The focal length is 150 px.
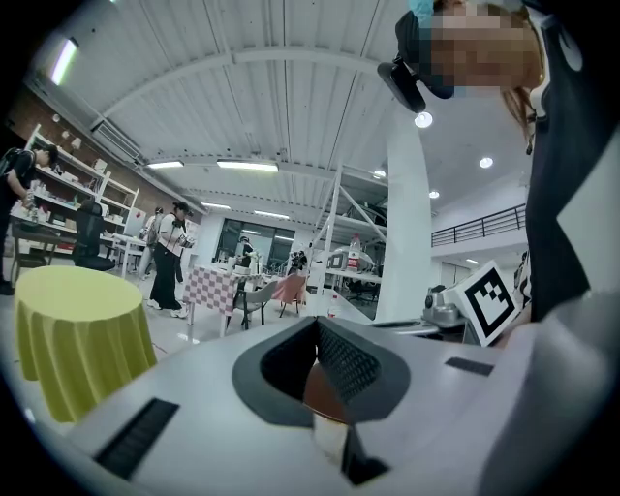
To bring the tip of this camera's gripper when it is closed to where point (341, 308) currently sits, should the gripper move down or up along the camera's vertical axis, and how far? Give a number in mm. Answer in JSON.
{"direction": "down", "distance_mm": 666}

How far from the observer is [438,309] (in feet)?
0.427

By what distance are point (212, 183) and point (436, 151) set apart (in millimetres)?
7086

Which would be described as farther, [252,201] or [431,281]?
[431,281]

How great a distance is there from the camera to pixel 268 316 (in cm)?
245.9

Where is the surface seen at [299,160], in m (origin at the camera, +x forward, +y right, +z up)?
(2.525, -0.261, 1.605)

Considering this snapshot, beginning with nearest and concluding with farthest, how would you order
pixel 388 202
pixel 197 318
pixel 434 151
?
1. pixel 388 202
2. pixel 197 318
3. pixel 434 151

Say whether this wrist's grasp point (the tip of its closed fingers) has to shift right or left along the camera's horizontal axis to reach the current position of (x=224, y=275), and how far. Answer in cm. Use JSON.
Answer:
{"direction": "left", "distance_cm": 99.1}

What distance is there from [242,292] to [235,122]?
2.471m

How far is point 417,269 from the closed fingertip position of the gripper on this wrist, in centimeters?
100.7

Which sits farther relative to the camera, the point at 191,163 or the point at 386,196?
the point at 191,163

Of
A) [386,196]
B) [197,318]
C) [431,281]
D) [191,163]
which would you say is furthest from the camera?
[431,281]

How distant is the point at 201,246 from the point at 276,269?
3011 mm

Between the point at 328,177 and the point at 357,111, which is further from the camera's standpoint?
the point at 328,177

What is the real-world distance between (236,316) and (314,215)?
11.626 ft

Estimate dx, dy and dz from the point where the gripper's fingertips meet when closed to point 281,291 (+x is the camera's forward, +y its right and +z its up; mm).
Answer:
(2539, -615, -814)

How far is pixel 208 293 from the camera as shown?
4.619 ft

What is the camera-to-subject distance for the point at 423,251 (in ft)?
2.816

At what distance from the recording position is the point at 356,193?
1476mm

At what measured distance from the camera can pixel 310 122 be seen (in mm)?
1685

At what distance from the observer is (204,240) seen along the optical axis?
4.677 meters

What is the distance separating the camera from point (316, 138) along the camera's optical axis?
1960 mm

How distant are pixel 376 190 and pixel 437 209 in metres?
8.188

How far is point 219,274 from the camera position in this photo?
1.448m

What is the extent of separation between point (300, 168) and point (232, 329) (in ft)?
9.547

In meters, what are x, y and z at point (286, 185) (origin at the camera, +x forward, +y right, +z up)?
(3.472, -0.685, 1.498)

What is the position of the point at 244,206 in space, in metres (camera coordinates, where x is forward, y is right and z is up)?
(4.755, -2.417, 1.349)
